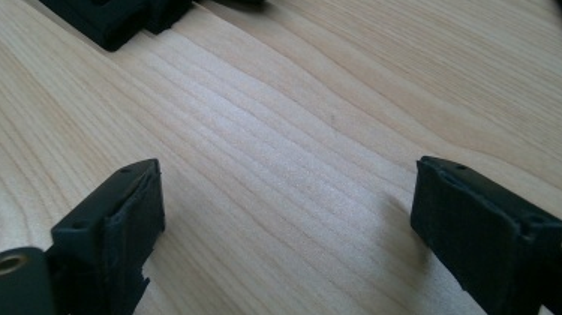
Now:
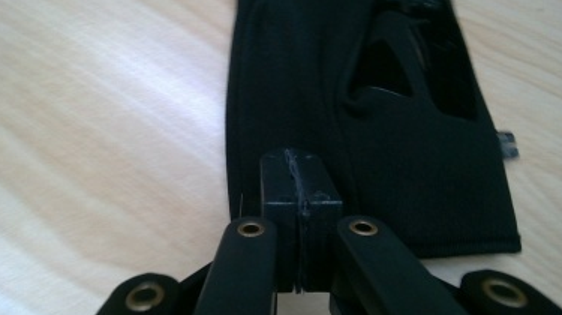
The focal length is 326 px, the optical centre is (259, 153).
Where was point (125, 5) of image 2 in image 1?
out of view
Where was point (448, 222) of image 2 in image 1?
out of view
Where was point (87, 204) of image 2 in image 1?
[436, 103]
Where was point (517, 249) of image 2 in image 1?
out of view
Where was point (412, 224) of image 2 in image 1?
out of view
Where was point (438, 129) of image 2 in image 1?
out of view
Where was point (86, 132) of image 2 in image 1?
[416, 51]
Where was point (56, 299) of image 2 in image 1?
hidden
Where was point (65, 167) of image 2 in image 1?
[407, 74]
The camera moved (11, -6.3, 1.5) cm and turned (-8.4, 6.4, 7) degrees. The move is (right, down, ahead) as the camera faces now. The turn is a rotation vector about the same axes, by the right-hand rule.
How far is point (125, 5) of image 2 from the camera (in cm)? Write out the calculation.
Match in image 1: out of view, so can't triangulate
Depth by eye ≈ 14.4 cm
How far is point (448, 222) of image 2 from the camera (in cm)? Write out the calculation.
Match in image 1: out of view, so can't triangulate
Depth by eye ≈ 9.7 cm
